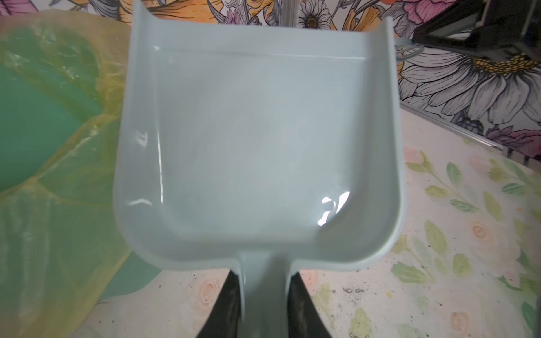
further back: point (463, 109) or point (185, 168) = point (463, 109)
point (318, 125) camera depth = 10.0 centimeters
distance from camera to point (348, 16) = 52.1 centimeters
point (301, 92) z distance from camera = 10.2 centimeters
